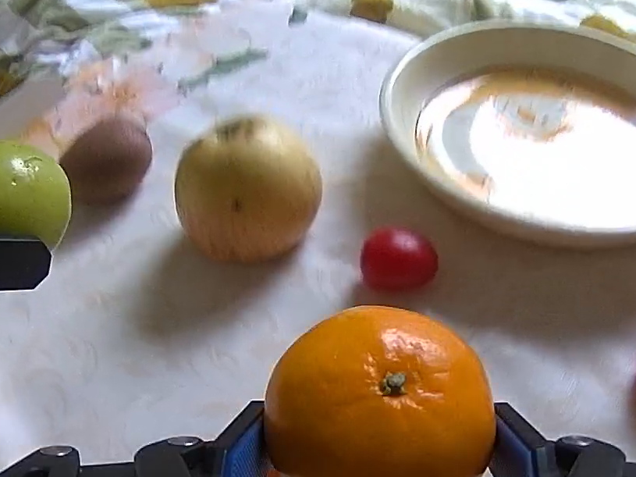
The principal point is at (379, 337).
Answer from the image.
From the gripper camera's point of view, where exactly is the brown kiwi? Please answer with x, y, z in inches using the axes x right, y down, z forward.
(-5.8, -2.6, 11.5)

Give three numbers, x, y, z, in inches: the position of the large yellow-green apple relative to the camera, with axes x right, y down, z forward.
(-2.1, -1.3, 9.6)

